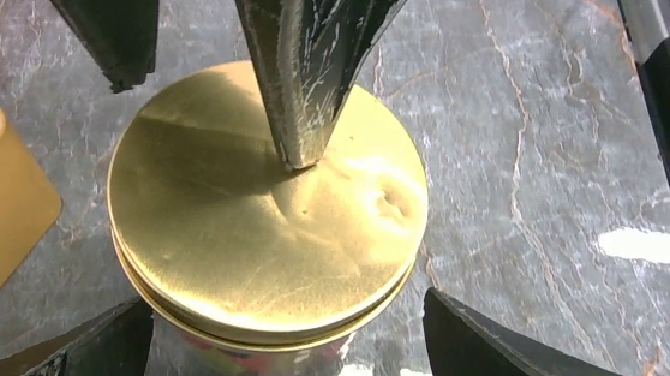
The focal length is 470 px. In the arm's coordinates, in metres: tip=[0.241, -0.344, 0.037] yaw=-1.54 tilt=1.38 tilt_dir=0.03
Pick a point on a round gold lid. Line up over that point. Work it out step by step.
Round gold lid: at (257, 252)
Going straight down, the gripper lands at: (287, 304)
Error right in the image ≈ -0.007 m
Error up in the image ≈ -0.004 m
Image right, in the arm's axes = (cos(yaw), sin(yaw)) = (cos(-1.54), sin(-1.54)) = (0.031, -1.000)
Image up, in the arm's axes = (-sin(yaw), cos(yaw)) = (1.000, 0.031)
Move = error right × image right + error up × image up = -0.007 × (0.031, -1.000) + (-0.004) × (1.000, 0.031) = (-0.004, 0.007) m
New position = tip + move = (0.241, -0.344) + (-0.004, 0.007) = (0.237, -0.337) m
Distance to move = √((-0.004)² + 0.007²) = 0.008 m
Lined up already (within 0.02 m)? 0.008 < 0.02, so yes
